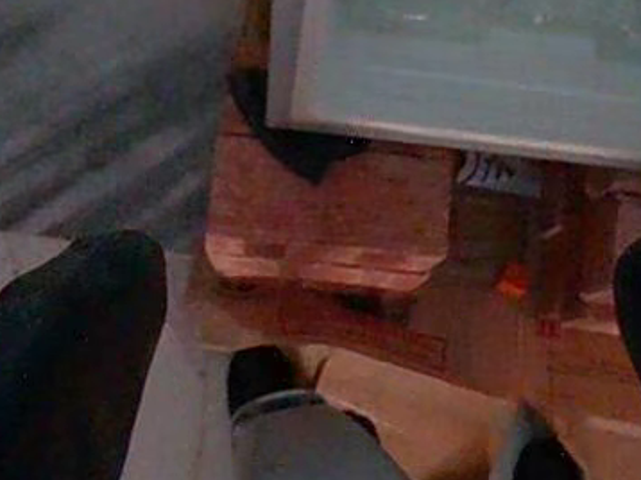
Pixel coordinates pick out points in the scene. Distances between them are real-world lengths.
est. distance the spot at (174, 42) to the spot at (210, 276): 27.5 cm
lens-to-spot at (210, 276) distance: 77.9 cm
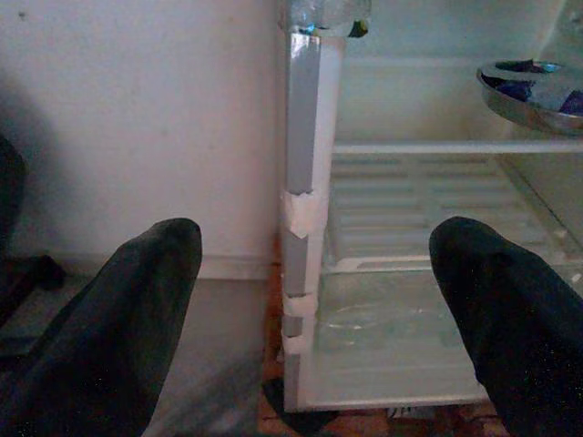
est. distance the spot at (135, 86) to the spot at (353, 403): 67.0 cm
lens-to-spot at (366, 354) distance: 63.0 cm
